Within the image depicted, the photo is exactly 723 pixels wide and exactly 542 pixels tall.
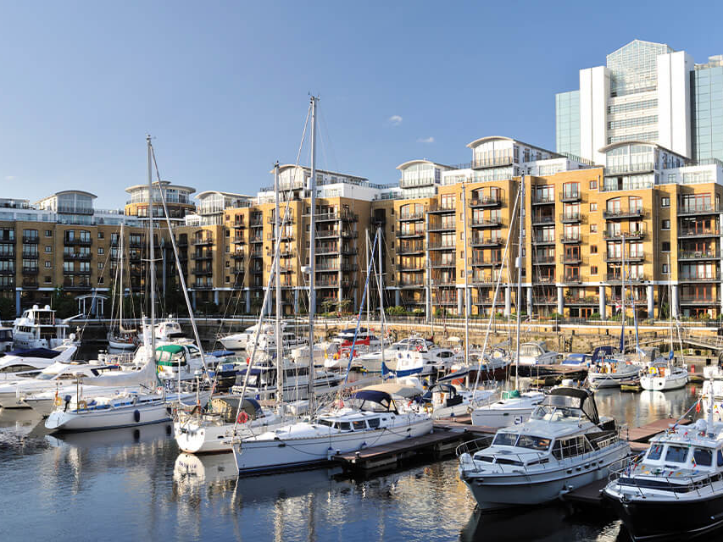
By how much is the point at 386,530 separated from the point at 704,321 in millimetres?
53362

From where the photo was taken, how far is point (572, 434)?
927 inches

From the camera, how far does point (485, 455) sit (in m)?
22.8

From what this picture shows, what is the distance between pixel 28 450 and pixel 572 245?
60.6m

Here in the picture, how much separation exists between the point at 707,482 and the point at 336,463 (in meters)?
13.8

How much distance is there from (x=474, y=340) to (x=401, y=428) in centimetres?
4056

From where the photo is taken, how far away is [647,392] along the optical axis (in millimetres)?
46711

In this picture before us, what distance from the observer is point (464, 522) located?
2177 cm

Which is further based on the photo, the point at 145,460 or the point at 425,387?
the point at 425,387

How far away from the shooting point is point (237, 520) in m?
22.5

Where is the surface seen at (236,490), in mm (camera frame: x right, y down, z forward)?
(-4423, 7773, 25527)

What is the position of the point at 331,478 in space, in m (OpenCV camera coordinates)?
(-1.10, 7.79, 26.92)

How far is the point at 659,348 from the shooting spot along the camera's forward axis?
6205cm

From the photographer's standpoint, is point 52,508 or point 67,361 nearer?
point 52,508

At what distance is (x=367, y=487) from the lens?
2580 centimetres

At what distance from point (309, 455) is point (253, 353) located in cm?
556

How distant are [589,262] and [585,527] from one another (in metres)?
59.0

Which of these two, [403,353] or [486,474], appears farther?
[403,353]

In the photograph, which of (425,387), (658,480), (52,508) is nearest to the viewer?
(658,480)

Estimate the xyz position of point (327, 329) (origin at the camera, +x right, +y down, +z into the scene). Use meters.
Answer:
(-3.75, 6.47, 80.10)

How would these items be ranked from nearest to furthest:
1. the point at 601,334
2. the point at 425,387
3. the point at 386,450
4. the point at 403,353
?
1. the point at 386,450
2. the point at 425,387
3. the point at 403,353
4. the point at 601,334

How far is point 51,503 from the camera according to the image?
24.4 meters

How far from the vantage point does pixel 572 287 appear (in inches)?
3100
